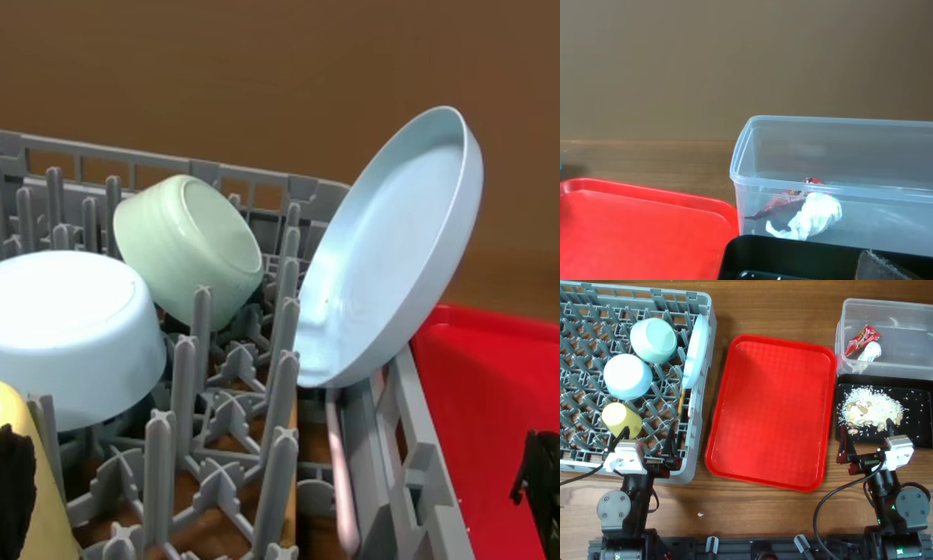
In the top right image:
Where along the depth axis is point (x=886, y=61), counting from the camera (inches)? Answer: 22.5 in
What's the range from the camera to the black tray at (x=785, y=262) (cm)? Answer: 32.0 cm
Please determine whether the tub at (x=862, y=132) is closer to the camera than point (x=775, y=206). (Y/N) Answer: N
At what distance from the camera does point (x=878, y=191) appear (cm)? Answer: 28.8 cm
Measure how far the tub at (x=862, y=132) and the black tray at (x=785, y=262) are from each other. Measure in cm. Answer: 21.2 cm
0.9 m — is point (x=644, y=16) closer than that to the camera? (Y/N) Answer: Y
